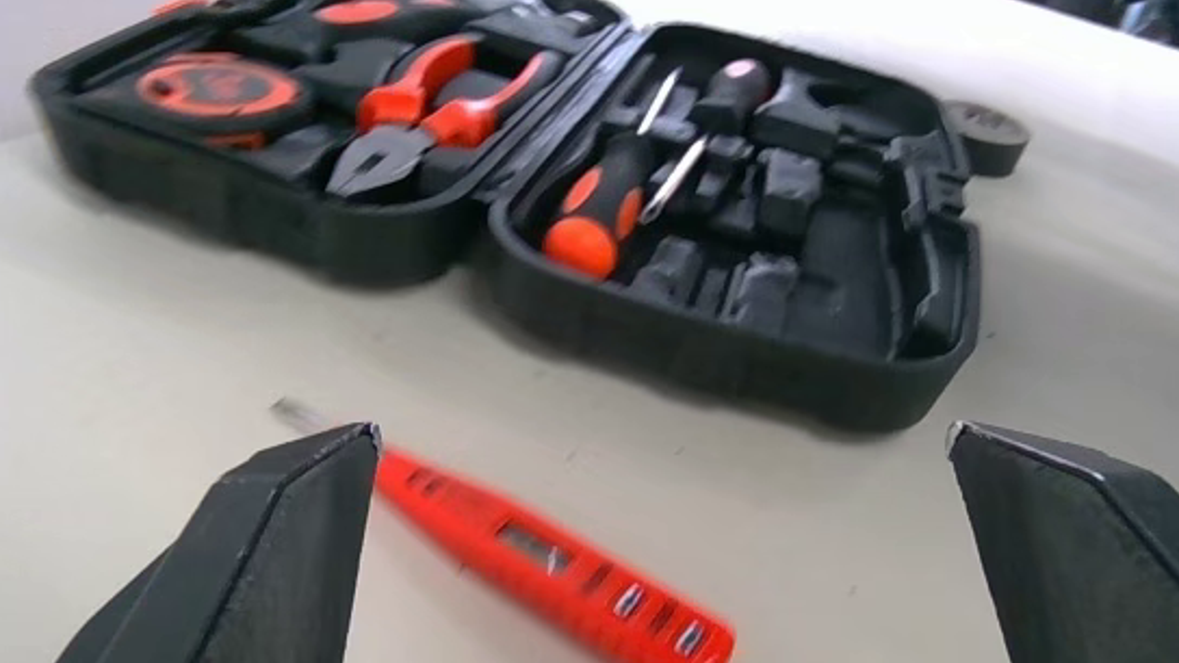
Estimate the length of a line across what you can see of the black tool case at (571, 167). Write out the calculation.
True size ≈ 28.6 cm
Edges: (119, 34), (979, 288)
Size in pixels = √((979 − 119)² + (288 − 34)²) = 897 px
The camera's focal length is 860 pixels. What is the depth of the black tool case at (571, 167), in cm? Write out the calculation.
Depth = focal length × true size / size in pixels = 860 × 28.6 / 897 = 27.4 cm
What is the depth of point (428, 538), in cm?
18.5
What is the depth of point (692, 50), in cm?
40.1
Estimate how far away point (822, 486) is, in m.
0.221
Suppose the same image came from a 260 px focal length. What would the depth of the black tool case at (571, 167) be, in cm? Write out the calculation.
Depth = focal length × true size / size in pixels = 260 × 28.6 / 897 = 8.3 cm
